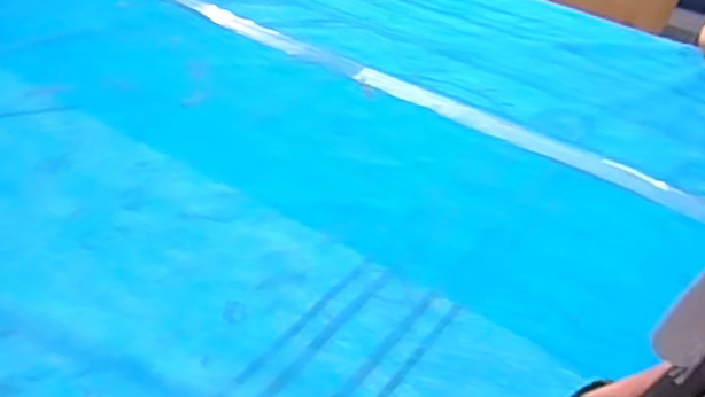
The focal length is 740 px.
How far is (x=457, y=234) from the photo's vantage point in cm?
64.7

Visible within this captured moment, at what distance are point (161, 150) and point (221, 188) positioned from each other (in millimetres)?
76

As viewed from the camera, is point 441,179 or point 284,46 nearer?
point 441,179

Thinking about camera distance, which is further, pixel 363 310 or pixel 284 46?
pixel 284 46

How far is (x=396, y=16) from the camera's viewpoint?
3.463 ft

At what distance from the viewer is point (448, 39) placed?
3.303 ft

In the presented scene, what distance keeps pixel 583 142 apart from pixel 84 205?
53.1 cm

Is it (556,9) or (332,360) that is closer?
(332,360)

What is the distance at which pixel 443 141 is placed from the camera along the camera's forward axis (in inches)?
30.81

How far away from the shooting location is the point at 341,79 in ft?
2.811

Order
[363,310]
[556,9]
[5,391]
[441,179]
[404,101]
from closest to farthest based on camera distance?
[5,391] → [363,310] → [441,179] → [404,101] → [556,9]

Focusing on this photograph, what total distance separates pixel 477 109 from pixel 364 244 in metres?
0.307

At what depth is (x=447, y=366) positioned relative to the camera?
51.0 cm

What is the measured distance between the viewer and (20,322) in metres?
0.457

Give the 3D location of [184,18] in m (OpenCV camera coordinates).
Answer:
(-0.216, -0.231, 0.928)

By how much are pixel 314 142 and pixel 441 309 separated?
0.232 metres

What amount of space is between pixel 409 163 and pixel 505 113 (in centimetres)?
18.1

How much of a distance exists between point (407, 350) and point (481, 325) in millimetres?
67

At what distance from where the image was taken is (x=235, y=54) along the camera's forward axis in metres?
0.856

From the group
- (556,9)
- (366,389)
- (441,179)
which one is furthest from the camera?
(556,9)

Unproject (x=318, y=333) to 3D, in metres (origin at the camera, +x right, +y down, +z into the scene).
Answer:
(-0.024, 0.094, 0.512)

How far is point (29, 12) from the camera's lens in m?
0.865

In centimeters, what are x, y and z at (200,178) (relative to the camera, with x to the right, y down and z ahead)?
(-13.3, -1.8, 63.3)
